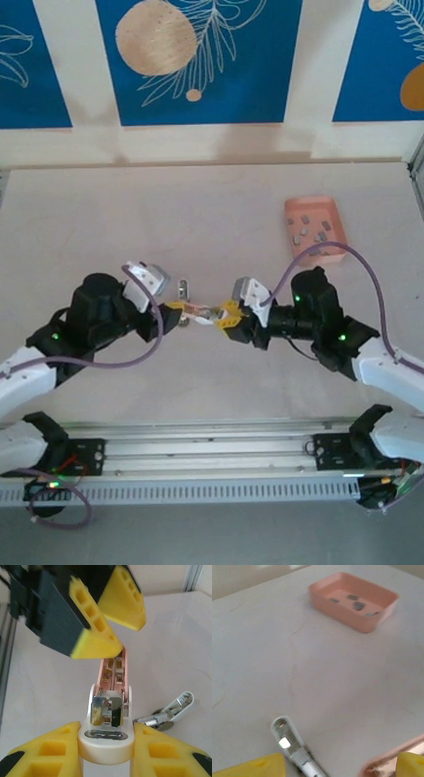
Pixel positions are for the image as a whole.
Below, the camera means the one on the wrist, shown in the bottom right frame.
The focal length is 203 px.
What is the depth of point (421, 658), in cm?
39.3
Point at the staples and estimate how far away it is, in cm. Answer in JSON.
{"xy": [358, 606], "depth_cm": 49.3}
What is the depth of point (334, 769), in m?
0.258
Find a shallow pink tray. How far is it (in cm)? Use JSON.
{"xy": [338, 612], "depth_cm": 43.7}
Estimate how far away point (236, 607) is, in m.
0.472
